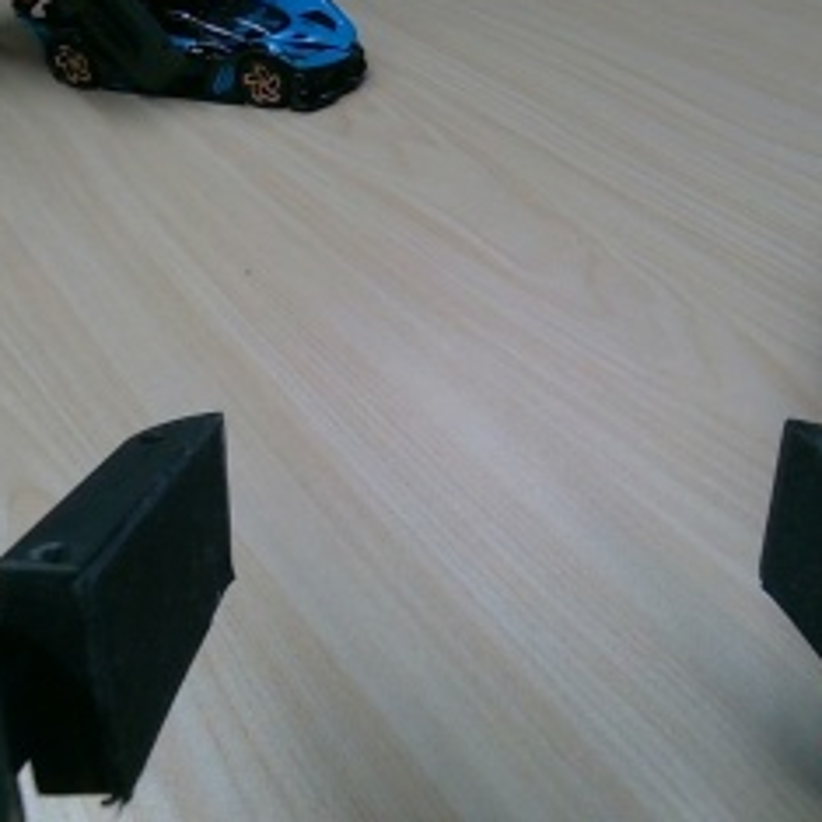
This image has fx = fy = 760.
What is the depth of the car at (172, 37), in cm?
33.3
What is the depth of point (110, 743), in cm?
6.6
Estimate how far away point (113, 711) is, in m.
0.066
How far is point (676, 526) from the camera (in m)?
0.180
